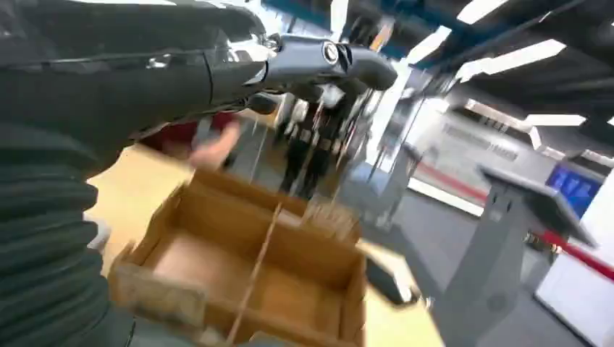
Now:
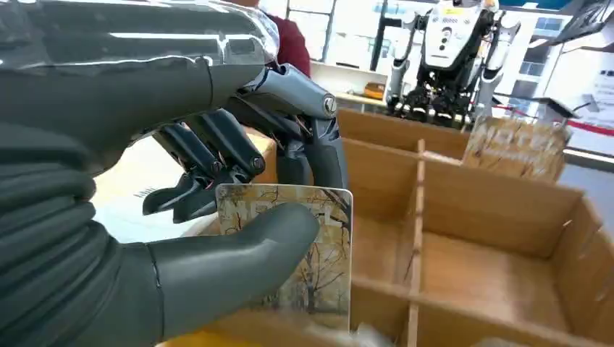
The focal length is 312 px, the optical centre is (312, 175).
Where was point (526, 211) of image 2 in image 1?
[332, 260]
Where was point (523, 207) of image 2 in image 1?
[331, 257]
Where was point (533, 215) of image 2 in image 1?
[336, 263]
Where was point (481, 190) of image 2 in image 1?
[308, 245]
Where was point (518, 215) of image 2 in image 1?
[327, 262]
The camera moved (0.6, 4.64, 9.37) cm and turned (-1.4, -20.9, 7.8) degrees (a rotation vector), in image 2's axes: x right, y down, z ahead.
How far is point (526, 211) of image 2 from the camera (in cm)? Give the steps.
Same point in image 1: (332, 260)
Lens distortion: small
With the camera's turn undone = (332, 260) rotated by (1.4, 20.9, -7.8) degrees = (466, 248)
Shift in x = 466 - 526 = -60 px
Pixels from centre = 466 - 312 = 154 px
Depth = (focal length × move right - pixels from centre × move ahead) / shift = (312 × 0.6 - 154 × 9.37) / (-60) = (187.2 - 1442.98) / (-60) = -1255.78 / (-60) = 20.9 cm
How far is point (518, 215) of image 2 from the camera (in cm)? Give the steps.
Same point in image 1: (327, 262)
Lens distortion: small
With the camera's turn undone = (327, 262) rotated by (1.4, 20.9, -7.8) degrees = (461, 250)
Shift in x = 461 - 518 = -57 px
Pixels from centre = 461 - 312 = 149 px
Depth = (focal length × move right - pixels from centre × move ahead) / shift = (312 × 0.6 - 149 × 9.37) / (-57) = (187.2 - 1396.13) / (-57) = -1208.93 / (-57) = 21.2 cm
